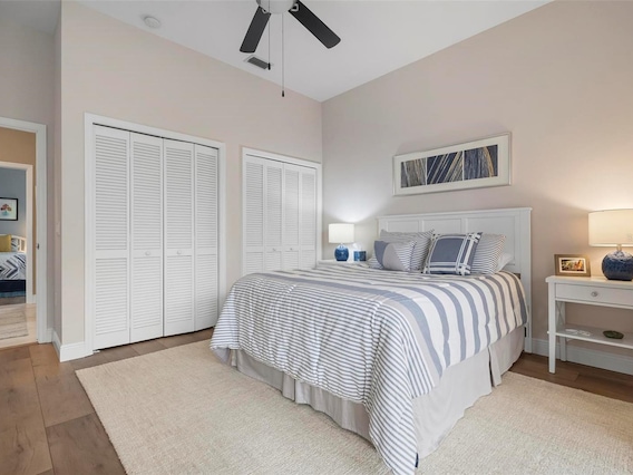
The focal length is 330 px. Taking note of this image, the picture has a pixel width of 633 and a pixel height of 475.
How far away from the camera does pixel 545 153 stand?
2901mm

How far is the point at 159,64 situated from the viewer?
3.30 meters

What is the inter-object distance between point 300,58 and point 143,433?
371cm

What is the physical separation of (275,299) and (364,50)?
2914 mm

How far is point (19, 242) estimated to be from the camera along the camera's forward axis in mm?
6762

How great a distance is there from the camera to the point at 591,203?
2.68 m

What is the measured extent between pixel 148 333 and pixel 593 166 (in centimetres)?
417

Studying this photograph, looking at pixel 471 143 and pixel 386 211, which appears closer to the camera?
pixel 471 143

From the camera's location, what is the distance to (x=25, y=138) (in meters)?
4.58

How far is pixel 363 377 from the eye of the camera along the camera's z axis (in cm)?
153

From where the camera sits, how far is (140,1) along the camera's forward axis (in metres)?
2.82

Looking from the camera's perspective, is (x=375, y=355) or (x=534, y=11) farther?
(x=534, y=11)

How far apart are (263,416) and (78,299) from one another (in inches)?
80.8

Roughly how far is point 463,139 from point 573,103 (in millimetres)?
903

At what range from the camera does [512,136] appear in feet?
10.1

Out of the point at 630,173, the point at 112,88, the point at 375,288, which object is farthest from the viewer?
the point at 112,88

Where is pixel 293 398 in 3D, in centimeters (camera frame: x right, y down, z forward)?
(-14, 98, 201)

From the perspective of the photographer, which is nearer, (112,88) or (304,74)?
(112,88)

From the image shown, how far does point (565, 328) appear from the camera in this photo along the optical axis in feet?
8.70

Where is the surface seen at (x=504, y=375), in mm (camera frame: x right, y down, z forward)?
(1363, 1000, 2435)

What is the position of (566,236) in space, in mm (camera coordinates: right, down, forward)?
(2071, -5, 2788)

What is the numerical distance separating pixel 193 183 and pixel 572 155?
3526 mm

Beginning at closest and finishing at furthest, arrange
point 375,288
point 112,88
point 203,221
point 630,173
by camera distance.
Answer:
point 375,288 → point 630,173 → point 112,88 → point 203,221
